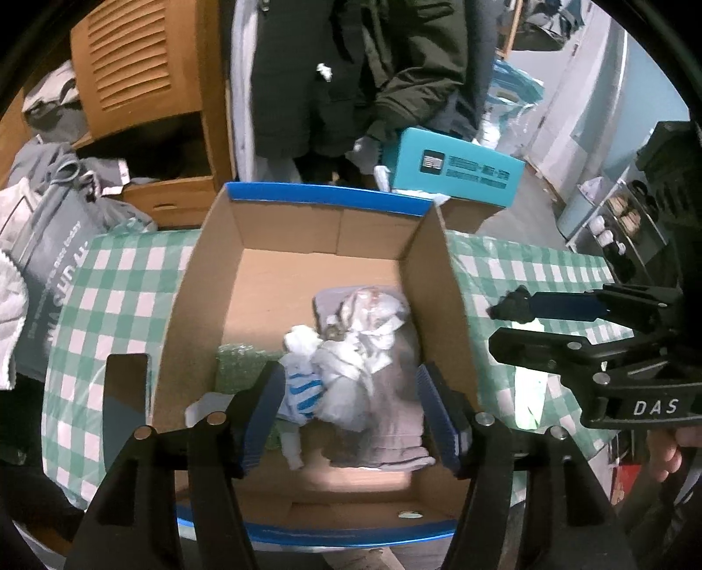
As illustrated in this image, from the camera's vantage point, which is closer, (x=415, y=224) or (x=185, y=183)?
(x=415, y=224)

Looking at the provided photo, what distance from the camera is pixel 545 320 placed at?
1.203 ft

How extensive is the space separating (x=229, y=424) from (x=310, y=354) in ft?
0.530

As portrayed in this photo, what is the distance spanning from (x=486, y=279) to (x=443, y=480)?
0.297 metres

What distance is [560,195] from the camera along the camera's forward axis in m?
1.319

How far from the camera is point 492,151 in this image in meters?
0.483

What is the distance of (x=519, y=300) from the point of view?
12.87 inches

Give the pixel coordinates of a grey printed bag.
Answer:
(53, 272)

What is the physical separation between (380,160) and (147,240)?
50.7cm

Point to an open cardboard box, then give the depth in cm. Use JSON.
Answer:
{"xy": [200, 281], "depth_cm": 21.6}

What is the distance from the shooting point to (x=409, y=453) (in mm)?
186

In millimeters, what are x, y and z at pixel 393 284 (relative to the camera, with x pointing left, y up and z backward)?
(-56, 14, -339)

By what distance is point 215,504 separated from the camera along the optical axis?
42 mm

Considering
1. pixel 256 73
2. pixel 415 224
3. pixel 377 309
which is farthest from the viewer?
pixel 256 73

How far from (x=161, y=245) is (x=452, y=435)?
1.360 ft

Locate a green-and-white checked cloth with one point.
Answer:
(110, 285)

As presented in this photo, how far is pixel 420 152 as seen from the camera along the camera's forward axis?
0.473 meters

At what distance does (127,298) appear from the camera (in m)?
0.282

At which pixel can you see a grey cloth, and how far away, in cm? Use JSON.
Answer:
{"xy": [395, 395], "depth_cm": 21.6}

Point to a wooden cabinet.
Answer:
(145, 66)

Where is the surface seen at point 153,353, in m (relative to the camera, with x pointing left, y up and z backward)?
(0.237, -0.070, -0.257)

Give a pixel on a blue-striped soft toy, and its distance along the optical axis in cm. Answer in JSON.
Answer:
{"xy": [303, 386], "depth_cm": 22.0}

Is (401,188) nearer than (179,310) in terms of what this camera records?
No
